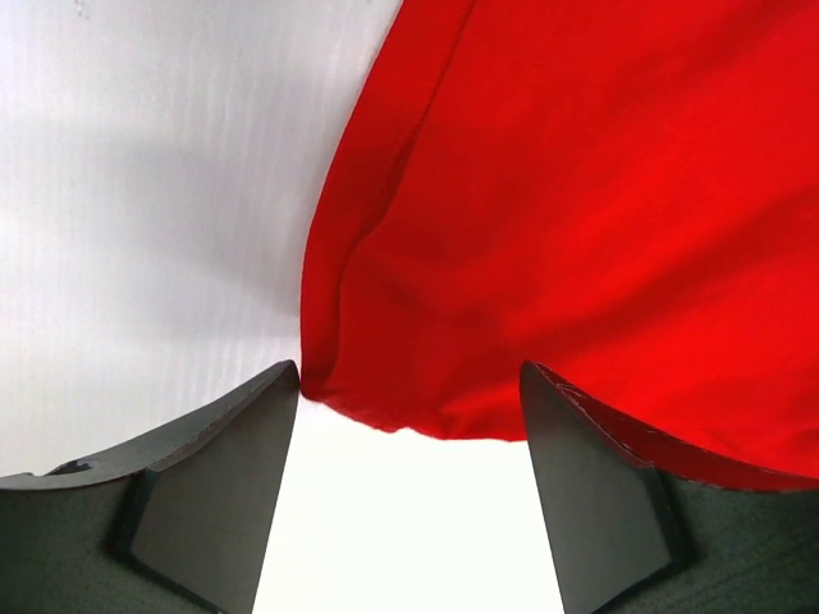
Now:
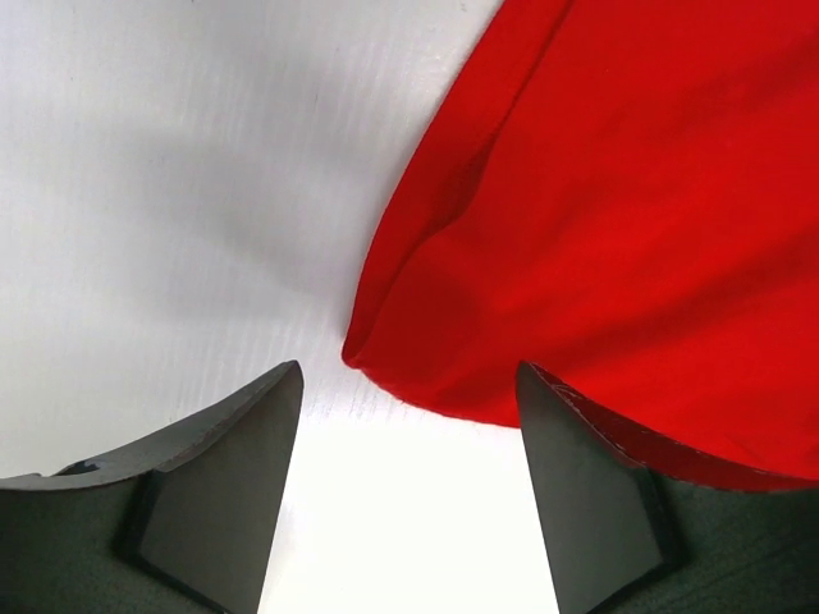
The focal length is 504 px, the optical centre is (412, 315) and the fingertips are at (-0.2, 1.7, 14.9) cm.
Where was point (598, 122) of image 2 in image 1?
[524, 109]
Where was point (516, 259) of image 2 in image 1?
[454, 260]
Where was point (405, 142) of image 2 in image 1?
[323, 147]
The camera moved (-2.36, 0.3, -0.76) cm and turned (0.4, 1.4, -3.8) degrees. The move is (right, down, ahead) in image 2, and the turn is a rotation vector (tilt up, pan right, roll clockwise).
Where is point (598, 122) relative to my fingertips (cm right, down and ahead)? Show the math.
In image 1: (524, 109)
Lens distortion: small
Corrected for the turn = (524, 109) rotated by (-0.4, -1.4, 3.8) degrees = (524, 122)
Disparity in x = 524 - 598 = -74 px
Pixels from centre = 524 - 412 = 112 px
Depth = (focal length * move right - pixels from centre * move ahead) / disparity = (504 * (-2.36) - 112 * (-0.76)) / (-74) = (-1189.44 - (-85.12)) / (-74) = -1104.32 / (-74) = 14.9 cm
Right of the camera = (x - centre x) * depth / focal length = (598 - 412) * 14.9 / 504 = 5.5 cm
Down from the camera = (y - centre y) * depth / focal length = (122 - 315) * 14.9 / 504 = -5.7 cm
From the fingertips = (right, down, depth) - fingertips = (5.5, -5.7, 14.9) - (-0.2, 1.7, 14.9) = (5.7, -7.4, 0.0) cm
Between the fingers? no
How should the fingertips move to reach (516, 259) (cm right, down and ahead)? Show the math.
In image 1: (454, 260)
Lens distortion: small
Corrected for the turn = (454, 260) rotated by (-0.4, -1.4, 3.8) degrees = (445, 266)
Disparity in x = 445 - 516 = -71 px
Pixels from centre = 445 - 412 = 33 px
Depth = (focal length * move right - pixels from centre * move ahead) / disparity = (504 * (-2.36) - 33 * (-0.76)) / (-71) = (-1189.44 - (-25.08)) / (-71) = -1164.36 / (-71) = 16.4 cm
Right of the camera = (x - centre x) * depth / focal length = (516 - 412) * 16.4 / 504 = 3.4 cm
Down from the camera = (y - centre y) * depth / focal length = (259 - 315) * 16.4 / 504 = -1.8 cm
From the fingertips = (right, down, depth) - fingertips = (3.4, -1.8, 16.4) - (-0.2, 1.7, 14.9) = (3.6, -3.5, 1.5) cm
Between the fingers? no
